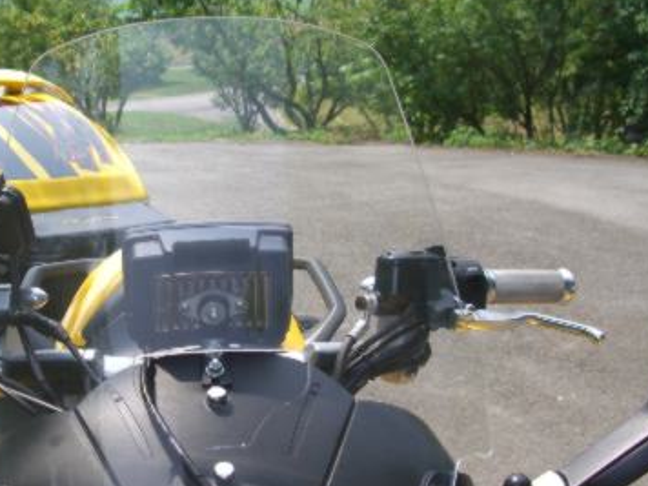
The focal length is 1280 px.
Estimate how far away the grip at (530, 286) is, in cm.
141.5
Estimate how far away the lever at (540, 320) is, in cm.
136.4
